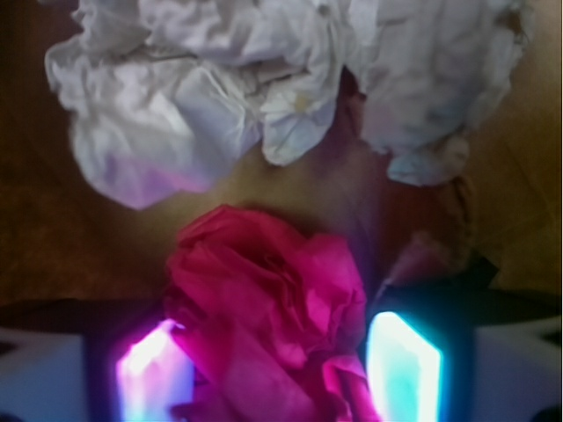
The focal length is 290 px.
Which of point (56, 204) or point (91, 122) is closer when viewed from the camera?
point (91, 122)

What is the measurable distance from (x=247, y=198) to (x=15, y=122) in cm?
7.0

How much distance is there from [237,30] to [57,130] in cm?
6.9

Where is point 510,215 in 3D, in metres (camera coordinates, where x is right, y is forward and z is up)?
(0.062, 0.070, 0.000)

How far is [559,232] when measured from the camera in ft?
0.228

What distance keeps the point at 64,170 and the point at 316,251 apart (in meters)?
0.073

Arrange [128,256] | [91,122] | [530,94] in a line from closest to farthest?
[91,122]
[530,94]
[128,256]

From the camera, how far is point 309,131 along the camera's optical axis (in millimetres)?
44

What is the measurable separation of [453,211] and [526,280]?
3.3 cm

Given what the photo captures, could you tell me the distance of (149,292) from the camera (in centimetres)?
8.7

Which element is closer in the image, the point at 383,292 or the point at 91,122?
the point at 91,122

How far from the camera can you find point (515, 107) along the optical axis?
0.062 m

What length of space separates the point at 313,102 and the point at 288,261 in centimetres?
3.6

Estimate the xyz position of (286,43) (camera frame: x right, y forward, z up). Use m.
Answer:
(0.002, 0.036, 0.022)

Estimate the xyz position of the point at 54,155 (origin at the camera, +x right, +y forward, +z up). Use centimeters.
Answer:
(-6.0, 7.9, 1.7)

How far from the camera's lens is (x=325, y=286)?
65mm

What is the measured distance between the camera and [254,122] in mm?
42

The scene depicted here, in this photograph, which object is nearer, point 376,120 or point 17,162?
point 376,120

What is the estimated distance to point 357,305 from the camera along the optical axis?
0.067 m

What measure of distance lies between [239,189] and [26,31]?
72 millimetres

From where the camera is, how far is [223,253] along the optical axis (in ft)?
0.210

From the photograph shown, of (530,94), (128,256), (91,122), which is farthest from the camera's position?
(128,256)

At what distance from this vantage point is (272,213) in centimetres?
7.4
